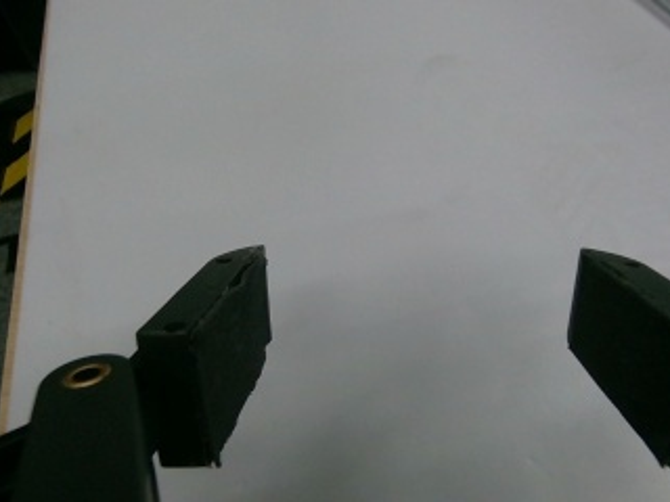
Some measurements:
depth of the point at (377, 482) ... 11.8cm
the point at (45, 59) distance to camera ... 23.2cm
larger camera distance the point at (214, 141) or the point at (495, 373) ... the point at (214, 141)
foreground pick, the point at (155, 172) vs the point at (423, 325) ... the point at (423, 325)
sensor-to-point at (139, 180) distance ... 18.3cm
